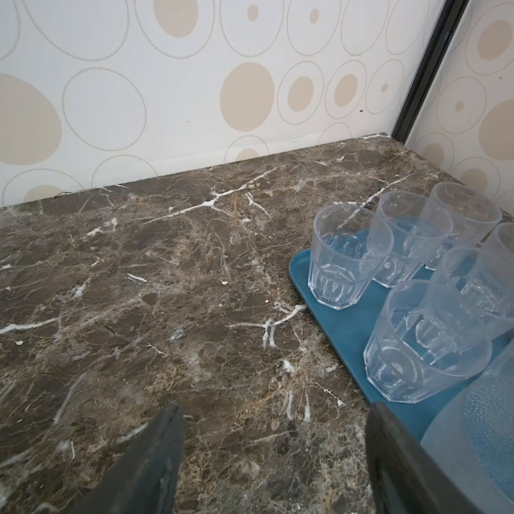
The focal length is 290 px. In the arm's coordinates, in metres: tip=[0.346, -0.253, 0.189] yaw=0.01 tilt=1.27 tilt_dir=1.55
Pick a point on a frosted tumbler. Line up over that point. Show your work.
Frosted tumbler: at (351, 245)
Where the gripper would land: (244, 505)
Gap right in the picture: about 0.112 m
Gap up in the picture: about 0.229 m
Picture right, in the arm's axes = (cos(yaw), sin(yaw)) = (cos(0.01), sin(0.01)) = (1.000, 0.010)
Picture up, in the arm's axes = (-sin(yaw), cos(yaw)) = (-0.010, 1.000)
Move = gap right * picture right + gap up * picture up = 0.112 * (1.000, 0.010) + 0.229 * (-0.010, 1.000) = (0.110, 0.230) m
New position = tip + move = (0.346, -0.253) + (0.110, 0.230) = (0.456, -0.023) m
Distance to move = sqrt(0.110^2 + 0.230^2) = 0.255 m
Lined up already (within 0.02 m)? 0.255 >= 0.02, so no
